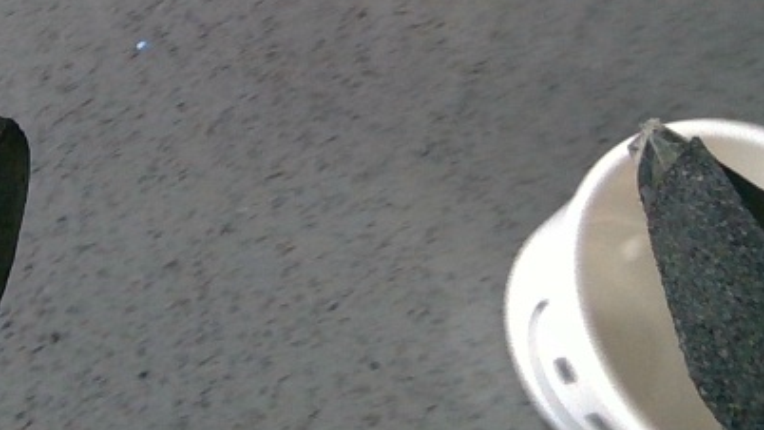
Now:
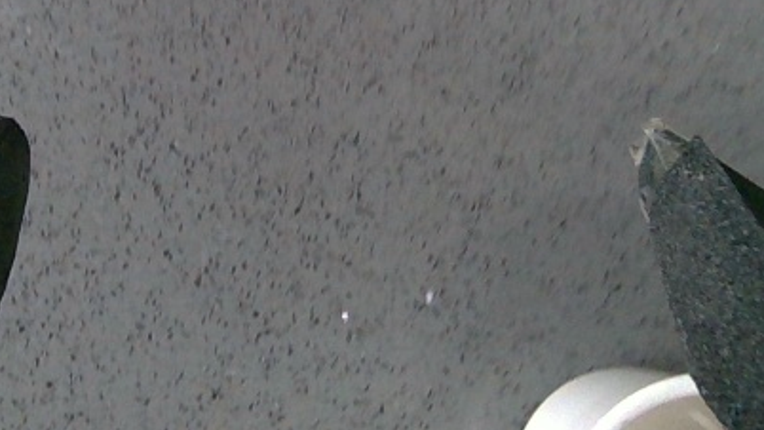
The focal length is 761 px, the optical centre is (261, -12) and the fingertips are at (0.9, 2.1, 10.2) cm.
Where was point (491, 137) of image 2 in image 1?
[487, 14]
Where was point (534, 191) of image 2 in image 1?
[527, 59]
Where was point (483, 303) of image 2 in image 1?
[482, 151]
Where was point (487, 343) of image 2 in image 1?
[485, 185]
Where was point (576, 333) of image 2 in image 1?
[567, 178]
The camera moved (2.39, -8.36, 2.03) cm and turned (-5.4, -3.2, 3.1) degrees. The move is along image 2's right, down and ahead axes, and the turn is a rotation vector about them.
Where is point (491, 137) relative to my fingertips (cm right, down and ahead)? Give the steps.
In image 1: (487, 14)
Lens distortion: small
With the camera's turn undone = (487, 14) rotated by (5.4, 3.2, -3.1) degrees = (534, -72)
Disparity in y = -72 - 137 = -209 px
Pixels from centre = -72 - (-12) = -60 px
Depth = (focal length * move down - pixels from centre * move ahead) / disparity = (761 * (-8.36) - (-60) * 2.03) / (-209) = (-6361.96 - (-121.8)) / (-209) = -6240.16 / (-209) = 29.9 cm
Right of the camera = (x - centre x) * depth / focal length = (491 - 261) * 29.9 / 761 = 9.0 cm
Down from the camera = (y - centre y) * depth / focal length = (137 - (-12)) * 29.9 / 761 = 5.9 cm
Offset = (right, down, depth) - fingertips = (9.0, 5.9, 29.9) - (0.9, 2.1, 10.2) = (8.1, 3.8, 19.7) cm
Between the fingers? no
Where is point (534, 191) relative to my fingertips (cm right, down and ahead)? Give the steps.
In image 1: (527, 59)
Lens distortion: small
With the camera's turn undone = (527, 59) rotated by (5.4, 3.2, -3.1) degrees = (576, -28)
Disparity in y = -28 - 191 = -219 px
Pixels from centre = -28 - (-12) = -16 px
Depth = (focal length * move down - pixels from centre * move ahead) / disparity = (761 * (-8.36) - (-16) * 2.03) / (-219) = (-6361.96 - (-32.48)) / (-219) = -6329.48 / (-219) = 28.9 cm
Right of the camera: about 10.5 cm
Down from the camera: about 7.8 cm
Offset = (right, down, depth) - fingertips = (10.5, 7.8, 28.9) - (0.9, 2.1, 10.2) = (9.6, 5.7, 18.7) cm
Between the fingers? no
